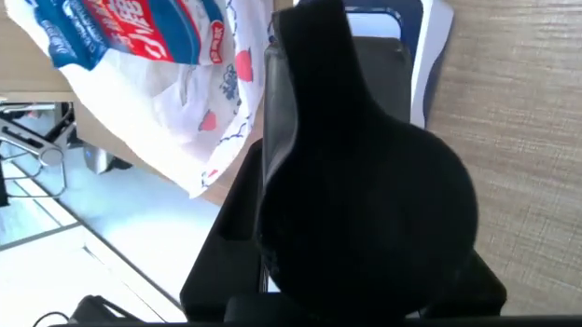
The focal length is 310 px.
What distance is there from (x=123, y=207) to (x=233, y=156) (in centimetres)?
203.1

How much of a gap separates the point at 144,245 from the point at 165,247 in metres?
0.24

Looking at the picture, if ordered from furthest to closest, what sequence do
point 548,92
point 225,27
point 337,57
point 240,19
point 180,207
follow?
1. point 180,207
2. point 225,27
3. point 240,19
4. point 548,92
5. point 337,57

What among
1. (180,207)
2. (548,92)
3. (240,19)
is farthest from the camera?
(180,207)

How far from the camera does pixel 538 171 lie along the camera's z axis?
19.6cm

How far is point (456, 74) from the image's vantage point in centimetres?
21.4

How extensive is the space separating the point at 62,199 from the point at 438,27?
3.19 m

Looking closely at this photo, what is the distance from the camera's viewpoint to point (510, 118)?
0.20 metres

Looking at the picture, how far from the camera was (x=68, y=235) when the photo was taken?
7.628ft

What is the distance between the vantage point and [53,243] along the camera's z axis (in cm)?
226.7

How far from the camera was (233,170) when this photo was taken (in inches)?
14.26

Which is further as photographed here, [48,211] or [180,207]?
[48,211]

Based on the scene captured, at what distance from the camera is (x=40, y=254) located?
86.75 inches

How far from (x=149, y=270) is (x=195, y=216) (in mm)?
648

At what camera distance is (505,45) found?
0.20 m

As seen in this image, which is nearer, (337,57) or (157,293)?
(337,57)

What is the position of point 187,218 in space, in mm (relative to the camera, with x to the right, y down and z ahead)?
(-550, 293, 1635)

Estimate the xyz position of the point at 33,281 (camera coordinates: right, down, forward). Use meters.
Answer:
(-1.743, 0.802, 2.063)

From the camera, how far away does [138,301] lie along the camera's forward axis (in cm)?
202.2

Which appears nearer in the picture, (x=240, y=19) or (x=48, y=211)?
(x=240, y=19)

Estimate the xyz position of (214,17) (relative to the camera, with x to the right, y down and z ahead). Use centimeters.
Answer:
(-8.4, -16.0, 33.2)

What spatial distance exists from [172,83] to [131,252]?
2021 mm

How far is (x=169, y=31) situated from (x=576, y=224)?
35.8 centimetres
